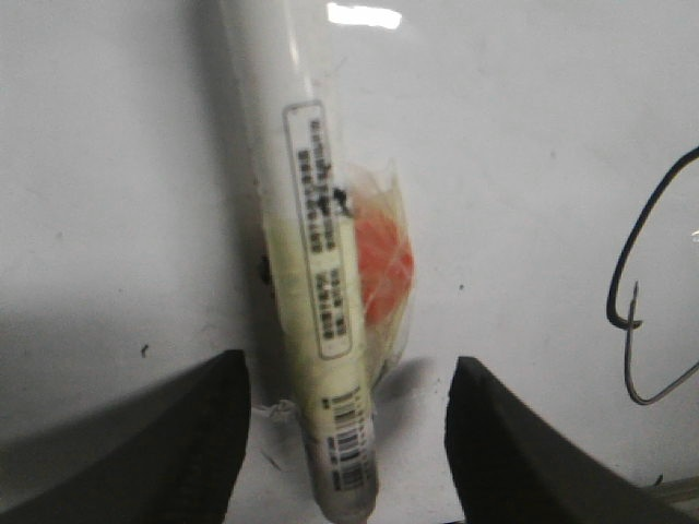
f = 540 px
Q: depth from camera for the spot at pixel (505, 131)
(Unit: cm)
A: 11.4
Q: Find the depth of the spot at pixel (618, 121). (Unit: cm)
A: 12.1
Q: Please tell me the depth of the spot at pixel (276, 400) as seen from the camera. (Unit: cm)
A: 12.8
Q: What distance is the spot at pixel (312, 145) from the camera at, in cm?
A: 7.9
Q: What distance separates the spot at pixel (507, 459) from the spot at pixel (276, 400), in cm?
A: 6.2
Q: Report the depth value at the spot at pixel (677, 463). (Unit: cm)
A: 18.6
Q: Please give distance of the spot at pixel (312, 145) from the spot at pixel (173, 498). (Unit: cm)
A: 5.0
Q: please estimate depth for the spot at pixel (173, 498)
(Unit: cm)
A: 6.8
